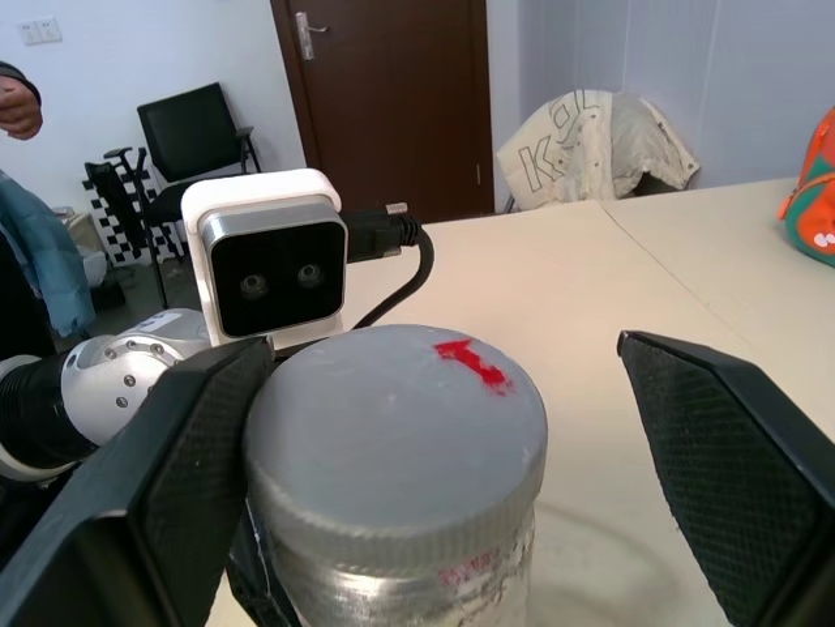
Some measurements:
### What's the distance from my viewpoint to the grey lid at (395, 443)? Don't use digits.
seventy-nine millimetres

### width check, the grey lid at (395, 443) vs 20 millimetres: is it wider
yes

